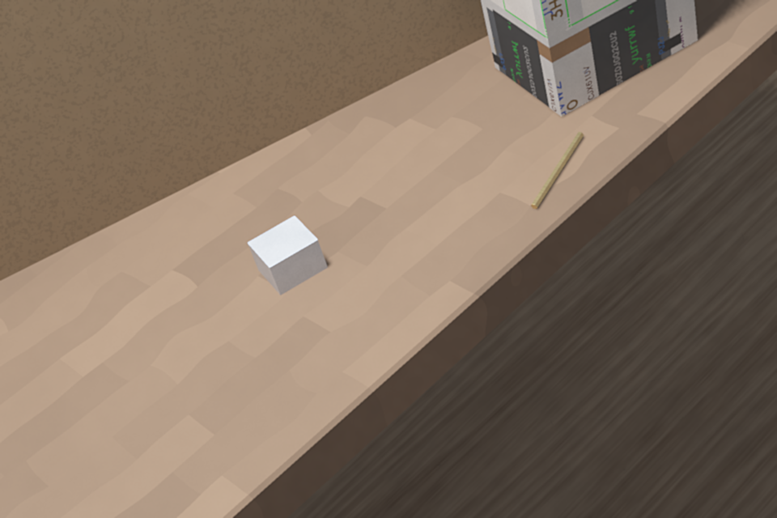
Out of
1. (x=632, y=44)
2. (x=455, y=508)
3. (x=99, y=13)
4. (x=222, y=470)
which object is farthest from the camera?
(x=455, y=508)

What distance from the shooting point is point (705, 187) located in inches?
62.87

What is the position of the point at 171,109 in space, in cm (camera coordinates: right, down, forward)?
(-11.8, -8.1, 73.0)

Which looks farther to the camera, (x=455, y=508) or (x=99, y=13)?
(x=455, y=508)

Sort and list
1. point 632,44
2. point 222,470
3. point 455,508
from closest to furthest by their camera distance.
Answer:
point 222,470 → point 632,44 → point 455,508

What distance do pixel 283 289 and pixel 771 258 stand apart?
0.943 m

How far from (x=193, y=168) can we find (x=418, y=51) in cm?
14.8

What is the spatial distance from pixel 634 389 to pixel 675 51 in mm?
705

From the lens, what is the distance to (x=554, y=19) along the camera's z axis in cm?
69.0

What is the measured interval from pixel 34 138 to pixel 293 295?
162mm

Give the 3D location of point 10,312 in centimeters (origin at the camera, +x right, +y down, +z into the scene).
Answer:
(-20.2, 2.8, 71.6)

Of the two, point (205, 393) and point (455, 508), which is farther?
point (455, 508)

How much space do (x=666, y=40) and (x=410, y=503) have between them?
0.731 meters

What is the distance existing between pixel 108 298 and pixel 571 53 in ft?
0.906

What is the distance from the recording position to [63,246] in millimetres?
744

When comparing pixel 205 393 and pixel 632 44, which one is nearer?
pixel 205 393

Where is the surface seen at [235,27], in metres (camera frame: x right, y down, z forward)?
(-0.082, -0.125, 0.721)

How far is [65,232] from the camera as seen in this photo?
0.740 metres

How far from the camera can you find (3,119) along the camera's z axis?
0.687m

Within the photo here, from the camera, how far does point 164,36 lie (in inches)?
27.73

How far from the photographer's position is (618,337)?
1455 millimetres

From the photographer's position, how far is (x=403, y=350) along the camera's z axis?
0.629 meters

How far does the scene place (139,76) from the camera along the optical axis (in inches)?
27.95
